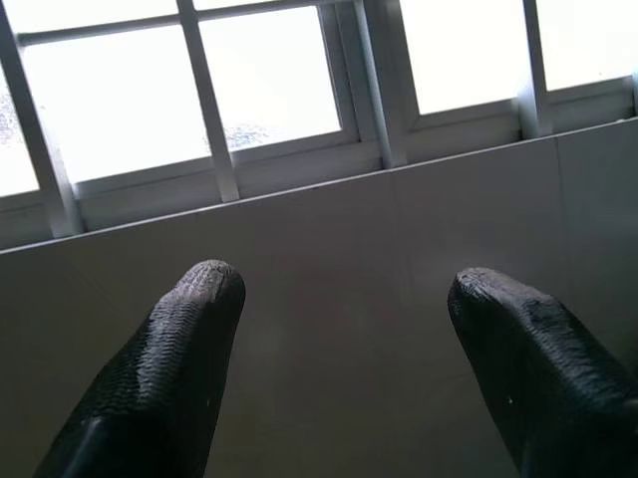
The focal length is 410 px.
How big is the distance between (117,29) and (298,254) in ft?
1.01

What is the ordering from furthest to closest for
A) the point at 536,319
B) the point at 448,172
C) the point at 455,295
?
the point at 448,172, the point at 455,295, the point at 536,319

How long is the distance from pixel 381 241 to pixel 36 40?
405 millimetres

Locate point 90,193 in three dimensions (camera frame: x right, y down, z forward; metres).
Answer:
(-0.249, -0.047, 0.435)

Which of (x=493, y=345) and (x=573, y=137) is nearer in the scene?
(x=493, y=345)

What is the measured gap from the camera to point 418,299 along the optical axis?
422 mm

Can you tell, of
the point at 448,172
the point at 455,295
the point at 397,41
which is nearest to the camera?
the point at 455,295

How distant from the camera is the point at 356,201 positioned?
1.307ft

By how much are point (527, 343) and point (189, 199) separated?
1.403 feet

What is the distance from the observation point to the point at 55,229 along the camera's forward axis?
0.40 metres

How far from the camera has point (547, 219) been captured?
0.44 meters

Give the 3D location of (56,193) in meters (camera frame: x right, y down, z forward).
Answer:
(-0.263, -0.043, 0.399)

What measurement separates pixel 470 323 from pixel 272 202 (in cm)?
30.8

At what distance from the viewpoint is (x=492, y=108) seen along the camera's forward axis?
0.51 metres

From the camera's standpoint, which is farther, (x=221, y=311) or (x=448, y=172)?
(x=448, y=172)

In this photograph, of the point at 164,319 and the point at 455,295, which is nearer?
the point at 164,319

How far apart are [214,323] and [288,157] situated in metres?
0.40

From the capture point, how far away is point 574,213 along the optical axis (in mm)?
447

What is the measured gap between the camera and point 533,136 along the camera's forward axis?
498mm

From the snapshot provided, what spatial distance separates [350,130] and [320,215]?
14.2 centimetres

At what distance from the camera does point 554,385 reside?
0.205ft

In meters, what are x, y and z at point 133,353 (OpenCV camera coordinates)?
(-0.030, 0.018, 0.064)

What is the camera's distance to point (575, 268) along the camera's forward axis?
1.494 feet
